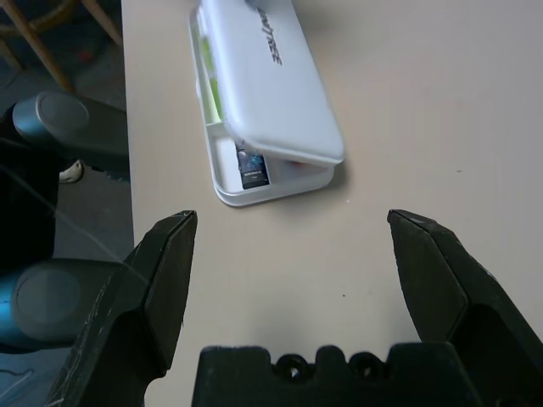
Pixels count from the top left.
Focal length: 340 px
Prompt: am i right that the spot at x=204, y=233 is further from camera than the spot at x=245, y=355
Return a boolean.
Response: true

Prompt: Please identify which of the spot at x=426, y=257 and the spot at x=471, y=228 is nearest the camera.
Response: Depth-wise, of the spot at x=426, y=257 and the spot at x=471, y=228, the nearer is the spot at x=426, y=257.

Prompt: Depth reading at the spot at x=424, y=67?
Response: The range from the camera to the spot at x=424, y=67 is 27.2 cm.

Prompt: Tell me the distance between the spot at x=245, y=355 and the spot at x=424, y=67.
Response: The spot at x=424, y=67 lies at a distance from the spot at x=245, y=355 of about 28.4 cm.

